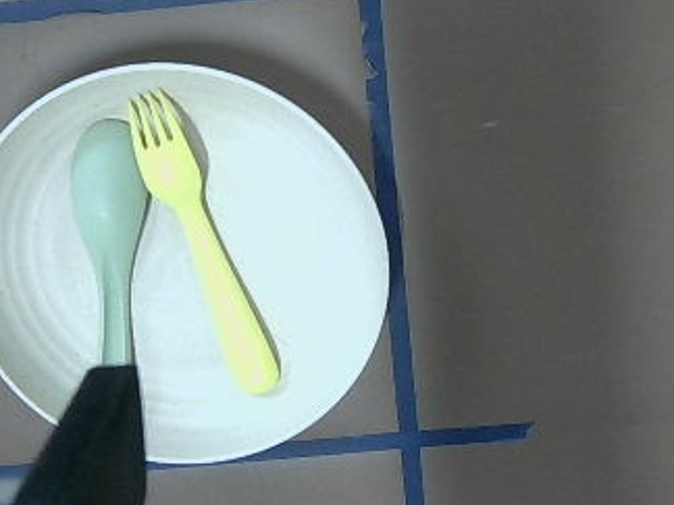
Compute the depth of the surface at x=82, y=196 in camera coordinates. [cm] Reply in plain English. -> From the lens, the surface at x=82, y=196 is about 45.0 cm away.
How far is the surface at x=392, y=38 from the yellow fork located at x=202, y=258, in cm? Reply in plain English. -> From the surface at x=392, y=38 to the yellow fork located at x=202, y=258 it is 13.7 cm.
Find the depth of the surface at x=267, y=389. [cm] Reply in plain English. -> From the lens, the surface at x=267, y=389 is about 49.0 cm away.
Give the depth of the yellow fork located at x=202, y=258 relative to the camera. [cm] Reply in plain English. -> The photo places the yellow fork located at x=202, y=258 at a depth of 46.5 cm.
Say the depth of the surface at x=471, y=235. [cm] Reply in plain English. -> The camera sees the surface at x=471, y=235 at a depth of 47.0 cm.
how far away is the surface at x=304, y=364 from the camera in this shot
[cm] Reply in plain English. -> The camera's distance to the surface at x=304, y=364 comes out to 48.8 cm.
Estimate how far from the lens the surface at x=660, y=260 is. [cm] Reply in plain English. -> From the look of it, the surface at x=660, y=260 is 47.0 cm from the camera.
